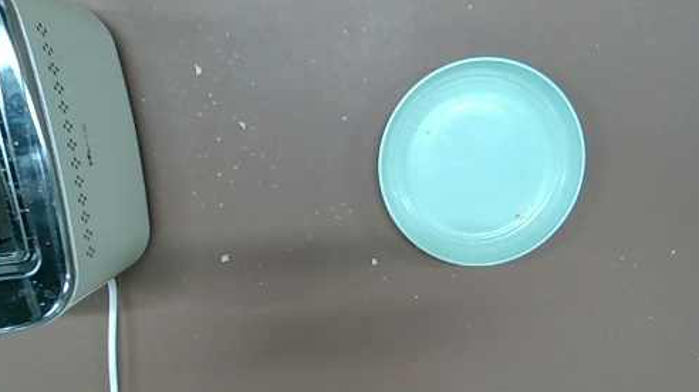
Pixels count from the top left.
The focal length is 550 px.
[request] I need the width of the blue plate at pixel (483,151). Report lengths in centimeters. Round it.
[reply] 20 centimeters.
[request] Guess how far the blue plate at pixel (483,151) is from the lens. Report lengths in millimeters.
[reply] 536 millimeters.
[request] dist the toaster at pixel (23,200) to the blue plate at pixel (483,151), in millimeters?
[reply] 391 millimeters.
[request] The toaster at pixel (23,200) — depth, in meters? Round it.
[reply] 0.36 meters.
